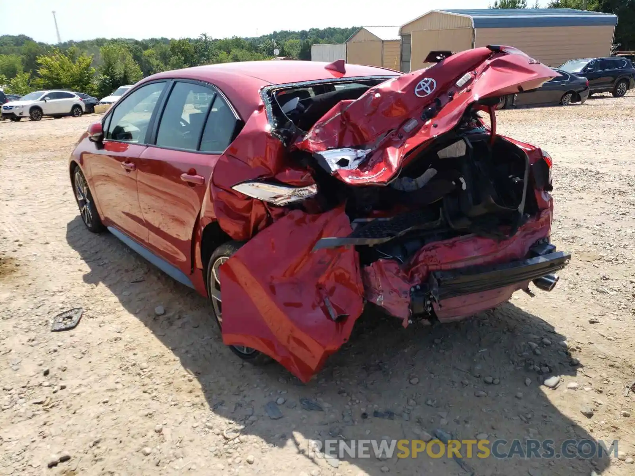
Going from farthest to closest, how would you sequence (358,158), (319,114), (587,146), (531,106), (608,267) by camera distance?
(531,106), (587,146), (608,267), (319,114), (358,158)

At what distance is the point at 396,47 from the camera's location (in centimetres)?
3622

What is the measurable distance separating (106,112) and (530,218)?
4.05m

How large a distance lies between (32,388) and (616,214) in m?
5.61

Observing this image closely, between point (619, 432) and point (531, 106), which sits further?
point (531, 106)

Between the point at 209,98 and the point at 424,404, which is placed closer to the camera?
the point at 424,404

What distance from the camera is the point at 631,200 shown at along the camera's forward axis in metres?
5.75

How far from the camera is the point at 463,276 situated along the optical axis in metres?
2.59

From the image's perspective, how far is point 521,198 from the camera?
282 centimetres

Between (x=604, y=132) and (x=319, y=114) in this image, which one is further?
(x=604, y=132)

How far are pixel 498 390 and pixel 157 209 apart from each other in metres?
2.71

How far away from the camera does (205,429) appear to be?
267cm

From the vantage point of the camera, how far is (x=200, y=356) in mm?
3340

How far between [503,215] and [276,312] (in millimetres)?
1360

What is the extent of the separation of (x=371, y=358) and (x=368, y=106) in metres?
1.58

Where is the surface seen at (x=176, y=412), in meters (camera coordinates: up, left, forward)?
(-1.00, 0.80, 2.82)

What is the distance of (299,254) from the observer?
269 cm

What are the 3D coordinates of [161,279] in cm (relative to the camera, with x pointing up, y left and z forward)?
(-38, 141, 449)

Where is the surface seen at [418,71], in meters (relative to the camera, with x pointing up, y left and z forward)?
(0.89, -0.54, 2.64)

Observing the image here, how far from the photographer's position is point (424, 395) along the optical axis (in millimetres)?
2830

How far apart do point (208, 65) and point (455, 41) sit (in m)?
26.8

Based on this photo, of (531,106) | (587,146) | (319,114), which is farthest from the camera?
(531,106)

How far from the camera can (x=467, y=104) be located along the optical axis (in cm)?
229
